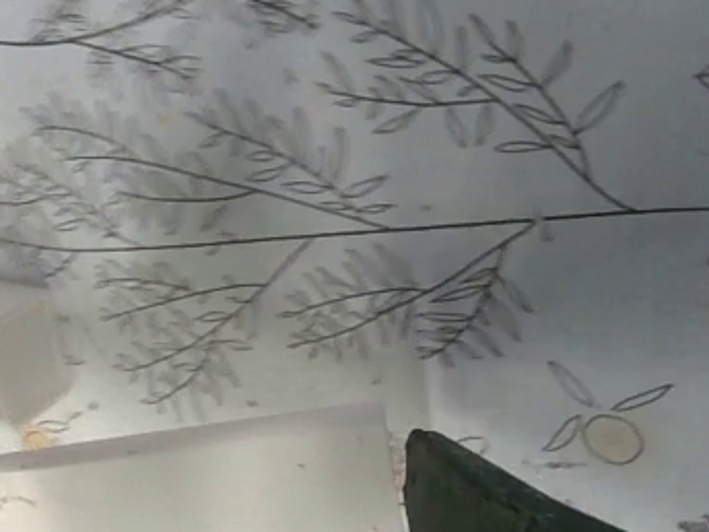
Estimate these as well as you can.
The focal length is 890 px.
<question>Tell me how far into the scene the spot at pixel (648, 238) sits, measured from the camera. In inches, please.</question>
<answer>Approximately 5.5 inches.</answer>
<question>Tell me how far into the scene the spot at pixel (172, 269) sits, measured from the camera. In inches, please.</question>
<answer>Approximately 7.3 inches.</answer>
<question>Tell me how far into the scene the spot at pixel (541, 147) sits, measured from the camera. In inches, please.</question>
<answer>Approximately 5.6 inches.</answer>
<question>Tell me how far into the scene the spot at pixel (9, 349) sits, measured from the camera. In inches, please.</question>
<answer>Approximately 7.7 inches.</answer>
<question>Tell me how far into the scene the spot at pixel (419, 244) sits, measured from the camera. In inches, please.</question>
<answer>Approximately 6.1 inches.</answer>
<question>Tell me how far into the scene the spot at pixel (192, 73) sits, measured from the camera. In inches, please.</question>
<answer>Approximately 6.4 inches.</answer>
